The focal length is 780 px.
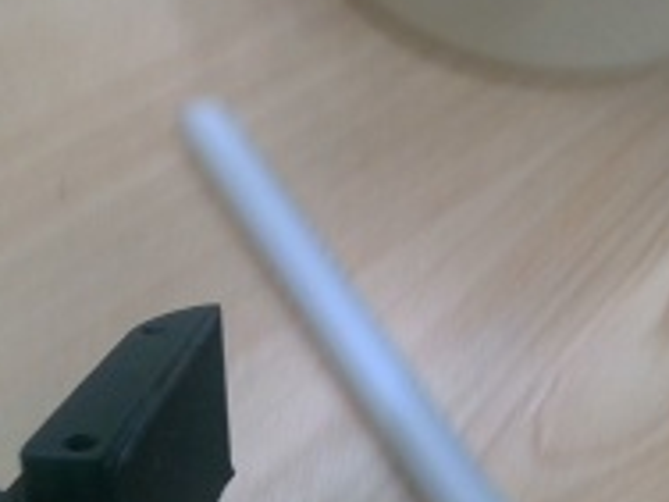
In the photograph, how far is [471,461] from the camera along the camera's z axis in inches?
6.01

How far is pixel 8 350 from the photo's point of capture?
6.47 inches

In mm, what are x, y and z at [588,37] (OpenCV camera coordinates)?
(63, -52, 191)

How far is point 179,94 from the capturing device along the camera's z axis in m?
0.203

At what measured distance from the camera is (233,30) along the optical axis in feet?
0.706

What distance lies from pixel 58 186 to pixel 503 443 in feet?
0.385

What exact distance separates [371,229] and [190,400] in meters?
0.101

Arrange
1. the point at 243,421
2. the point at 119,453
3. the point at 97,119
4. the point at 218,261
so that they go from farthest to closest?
1. the point at 97,119
2. the point at 218,261
3. the point at 243,421
4. the point at 119,453

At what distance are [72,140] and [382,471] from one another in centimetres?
11.0

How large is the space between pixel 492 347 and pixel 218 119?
8.8cm

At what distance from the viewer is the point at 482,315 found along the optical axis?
171mm

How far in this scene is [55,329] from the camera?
16.7 centimetres

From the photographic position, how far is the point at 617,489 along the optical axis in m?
0.150

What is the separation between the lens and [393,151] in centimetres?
19.5

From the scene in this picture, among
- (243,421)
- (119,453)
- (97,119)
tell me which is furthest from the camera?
(97,119)

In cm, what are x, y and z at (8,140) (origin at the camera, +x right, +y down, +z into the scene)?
(-7.8, -2.6, 19.4)

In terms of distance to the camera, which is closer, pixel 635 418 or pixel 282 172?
pixel 635 418

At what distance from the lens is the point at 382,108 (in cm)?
20.2

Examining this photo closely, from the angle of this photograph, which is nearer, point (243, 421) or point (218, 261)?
point (243, 421)

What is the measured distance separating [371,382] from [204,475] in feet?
0.239

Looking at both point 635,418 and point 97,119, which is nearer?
point 635,418

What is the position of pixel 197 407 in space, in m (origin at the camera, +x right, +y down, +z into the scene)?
(-0.016, 0.018, 0.090)

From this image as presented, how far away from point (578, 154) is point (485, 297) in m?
0.050
